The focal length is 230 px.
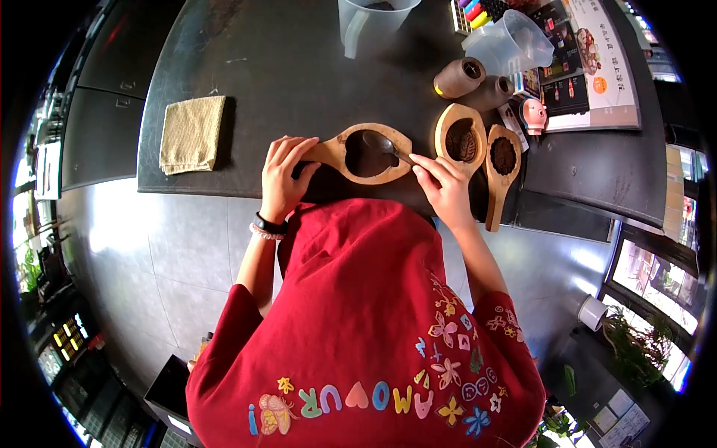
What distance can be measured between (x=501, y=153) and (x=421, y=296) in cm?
32.7

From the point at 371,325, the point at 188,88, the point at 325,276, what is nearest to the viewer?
the point at 371,325

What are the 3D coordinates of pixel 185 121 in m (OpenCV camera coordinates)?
(-0.343, -0.209, 0.303)

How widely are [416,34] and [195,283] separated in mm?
1830

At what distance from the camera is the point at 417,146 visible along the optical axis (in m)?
0.377

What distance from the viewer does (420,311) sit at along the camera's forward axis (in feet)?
0.732

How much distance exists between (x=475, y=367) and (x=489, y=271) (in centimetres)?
19.7

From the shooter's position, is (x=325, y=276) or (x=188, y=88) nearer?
(x=325, y=276)

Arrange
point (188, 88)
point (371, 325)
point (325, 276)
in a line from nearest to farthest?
point (371, 325) → point (325, 276) → point (188, 88)

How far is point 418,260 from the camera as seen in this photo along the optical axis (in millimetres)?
309

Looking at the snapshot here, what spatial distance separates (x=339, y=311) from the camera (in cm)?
20.4

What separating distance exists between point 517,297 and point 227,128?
84.27 inches

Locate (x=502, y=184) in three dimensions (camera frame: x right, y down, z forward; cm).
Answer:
(27.4, -9.0, 38.7)

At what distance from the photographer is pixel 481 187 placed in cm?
42.6

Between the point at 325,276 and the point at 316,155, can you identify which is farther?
the point at 316,155

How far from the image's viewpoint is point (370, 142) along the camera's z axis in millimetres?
347

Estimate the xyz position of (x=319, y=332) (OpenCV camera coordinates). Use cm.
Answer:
(-4.0, 9.1, 18.7)

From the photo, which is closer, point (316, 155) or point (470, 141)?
point (316, 155)

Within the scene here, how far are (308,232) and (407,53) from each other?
1.233 feet

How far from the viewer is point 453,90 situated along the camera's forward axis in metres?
0.314

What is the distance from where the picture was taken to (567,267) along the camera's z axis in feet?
5.440

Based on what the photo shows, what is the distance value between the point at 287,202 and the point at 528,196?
50.1 cm

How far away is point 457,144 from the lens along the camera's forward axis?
1.230ft
